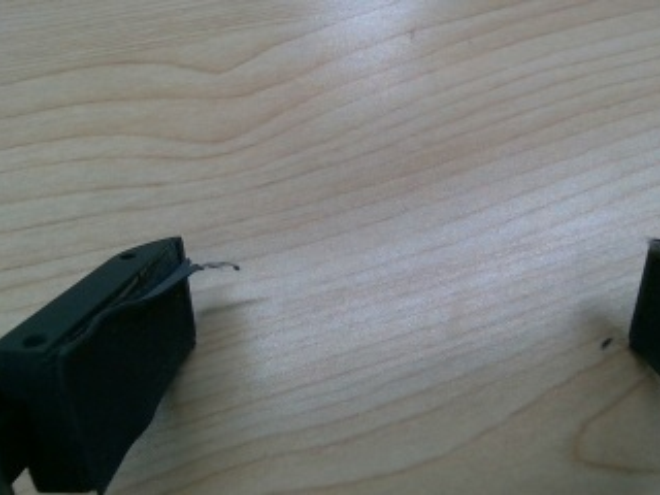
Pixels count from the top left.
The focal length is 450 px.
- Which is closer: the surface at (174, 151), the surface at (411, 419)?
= surface at (411, 419)
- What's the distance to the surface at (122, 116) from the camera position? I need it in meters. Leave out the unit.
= 0.150
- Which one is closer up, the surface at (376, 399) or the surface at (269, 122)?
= surface at (376, 399)
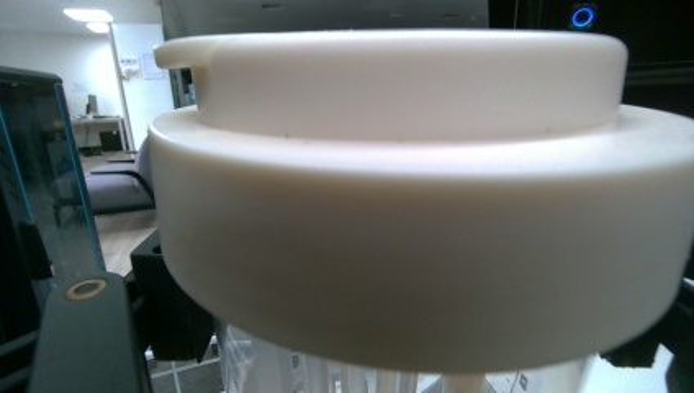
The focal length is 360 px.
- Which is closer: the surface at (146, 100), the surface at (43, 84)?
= surface at (43, 84)
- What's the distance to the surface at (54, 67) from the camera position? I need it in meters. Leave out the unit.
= 3.828
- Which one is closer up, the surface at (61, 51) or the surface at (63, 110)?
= surface at (63, 110)
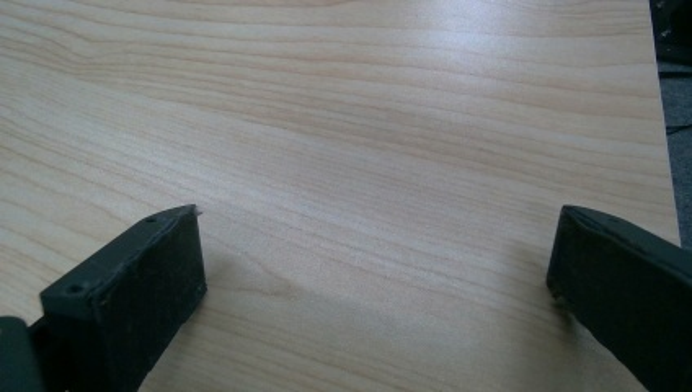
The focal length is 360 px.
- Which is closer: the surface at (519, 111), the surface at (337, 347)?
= surface at (337, 347)
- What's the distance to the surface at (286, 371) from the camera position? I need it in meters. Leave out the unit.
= 0.106
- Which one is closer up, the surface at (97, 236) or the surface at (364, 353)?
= surface at (364, 353)
